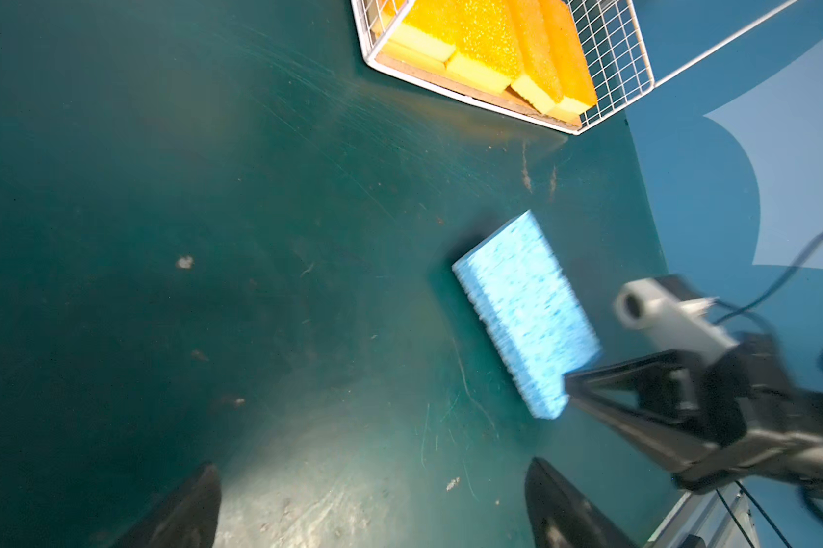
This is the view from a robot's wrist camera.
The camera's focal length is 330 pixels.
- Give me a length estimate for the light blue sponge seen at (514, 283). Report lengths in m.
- Roughly 0.106 meters
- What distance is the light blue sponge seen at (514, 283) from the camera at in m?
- Roughly 0.227 meters
